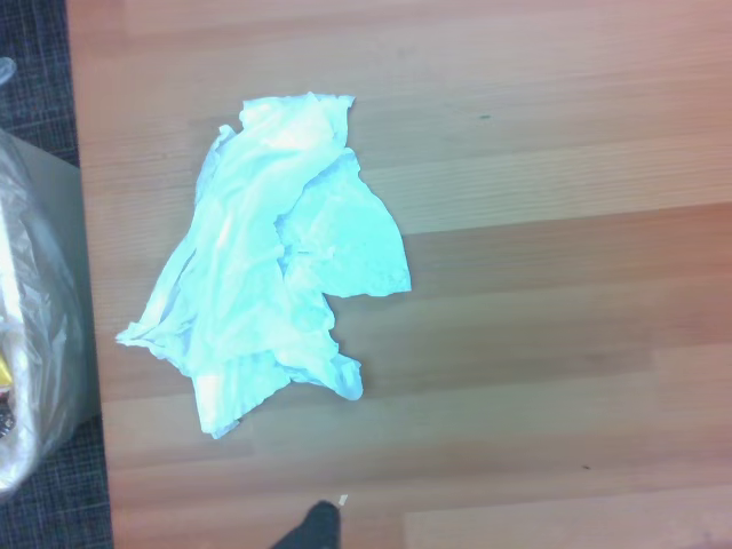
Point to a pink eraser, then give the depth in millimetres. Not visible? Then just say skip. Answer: skip
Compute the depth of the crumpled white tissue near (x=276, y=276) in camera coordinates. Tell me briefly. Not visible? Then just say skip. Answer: Approximately 488 mm.
